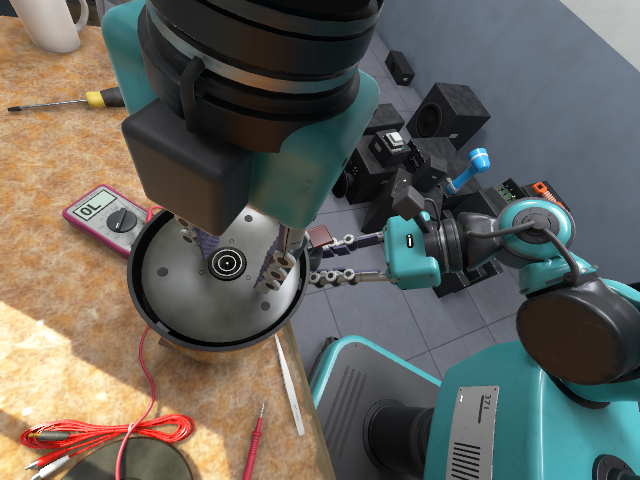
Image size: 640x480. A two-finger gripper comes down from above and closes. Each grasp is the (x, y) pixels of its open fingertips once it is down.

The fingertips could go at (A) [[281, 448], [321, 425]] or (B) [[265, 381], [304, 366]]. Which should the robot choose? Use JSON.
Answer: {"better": "B", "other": "misses"}

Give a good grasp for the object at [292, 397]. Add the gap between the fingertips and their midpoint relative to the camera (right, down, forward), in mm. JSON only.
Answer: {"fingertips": [[276, 385], [299, 376]], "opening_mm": 34, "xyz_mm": [-46, 200, 403]}

